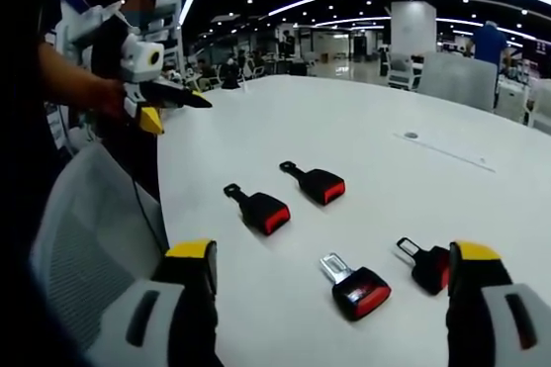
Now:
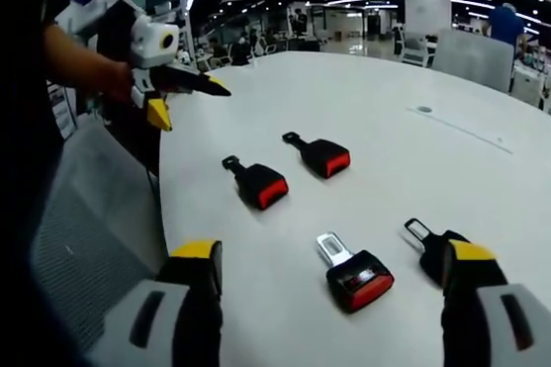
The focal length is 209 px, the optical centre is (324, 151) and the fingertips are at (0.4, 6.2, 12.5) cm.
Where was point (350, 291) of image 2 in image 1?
[354, 301]
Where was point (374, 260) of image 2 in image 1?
[373, 275]
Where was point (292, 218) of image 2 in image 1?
[296, 241]
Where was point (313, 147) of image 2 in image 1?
[310, 177]
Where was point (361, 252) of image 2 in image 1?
[360, 269]
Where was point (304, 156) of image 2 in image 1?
[301, 185]
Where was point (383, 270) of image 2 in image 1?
[381, 283]
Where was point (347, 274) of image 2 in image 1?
[350, 288]
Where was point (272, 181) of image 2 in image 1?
[276, 209]
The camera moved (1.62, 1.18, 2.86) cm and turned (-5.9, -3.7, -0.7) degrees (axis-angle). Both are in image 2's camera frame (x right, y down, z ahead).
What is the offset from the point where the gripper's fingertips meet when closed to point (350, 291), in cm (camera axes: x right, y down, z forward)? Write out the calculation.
Match in image 1: (354, 301)
Lens distortion: too large to triangulate
Depth ≈ 14.3 cm
Right of the camera ≈ 2.1 cm
Down from the camera ≈ 11.5 cm
From the fingertips = (right, down, depth) - fingertips = (2.1, 11.5, 14.3) - (0.4, 6.2, 12.5) = (1.7, 5.3, 1.8) cm
Between the fingers? no
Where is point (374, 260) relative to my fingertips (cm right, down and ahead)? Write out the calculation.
Match in image 1: (373, 275)
Lens distortion: too large to triangulate
Depth ≈ 16.4 cm
Right of the camera ≈ 4.4 cm
Down from the camera ≈ 9.7 cm
From the fingertips = (right, down, depth) - fingertips = (4.4, 9.7, 16.4) - (0.4, 6.2, 12.5) = (4.0, 3.5, 3.9) cm
Between the fingers? no
